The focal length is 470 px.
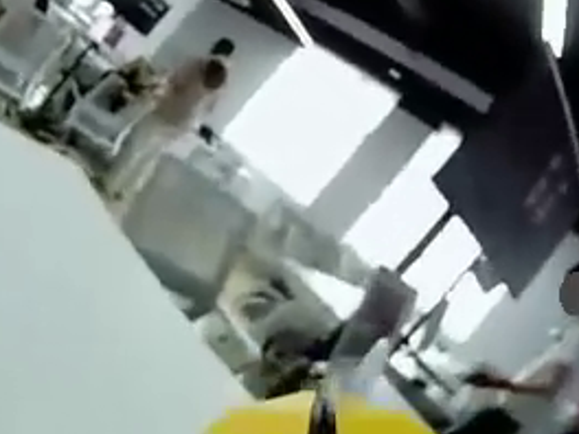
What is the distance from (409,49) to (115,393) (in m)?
4.268

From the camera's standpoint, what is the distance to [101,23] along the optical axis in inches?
126.47

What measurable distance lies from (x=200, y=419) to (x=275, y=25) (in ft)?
18.629

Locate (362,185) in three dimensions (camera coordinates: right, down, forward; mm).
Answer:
(795, -339, 4997)

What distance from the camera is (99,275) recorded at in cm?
79.6

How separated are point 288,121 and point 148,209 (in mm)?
4222

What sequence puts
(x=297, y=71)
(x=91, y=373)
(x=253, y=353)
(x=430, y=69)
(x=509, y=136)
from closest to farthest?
(x=91, y=373)
(x=509, y=136)
(x=253, y=353)
(x=430, y=69)
(x=297, y=71)

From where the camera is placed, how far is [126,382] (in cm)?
59.4

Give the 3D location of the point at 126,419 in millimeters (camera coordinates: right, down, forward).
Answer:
(-208, 257, 523)

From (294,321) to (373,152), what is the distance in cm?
323.4

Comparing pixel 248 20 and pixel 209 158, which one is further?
pixel 248 20

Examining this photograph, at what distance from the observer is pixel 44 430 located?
0.402 meters

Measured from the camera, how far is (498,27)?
2.809 metres

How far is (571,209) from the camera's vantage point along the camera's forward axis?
3.453 ft

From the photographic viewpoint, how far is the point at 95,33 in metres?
3.221

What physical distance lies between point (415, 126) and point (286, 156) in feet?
5.007

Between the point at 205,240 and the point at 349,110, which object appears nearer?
the point at 205,240

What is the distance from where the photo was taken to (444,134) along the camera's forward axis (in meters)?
4.831

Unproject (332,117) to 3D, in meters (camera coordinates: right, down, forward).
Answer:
(0.495, -1.158, 5.327)

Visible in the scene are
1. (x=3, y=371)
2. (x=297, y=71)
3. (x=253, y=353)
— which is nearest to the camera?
(x=3, y=371)

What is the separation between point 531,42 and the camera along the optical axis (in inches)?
105.62

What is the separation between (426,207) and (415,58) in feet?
5.079

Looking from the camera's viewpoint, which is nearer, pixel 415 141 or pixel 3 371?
pixel 3 371
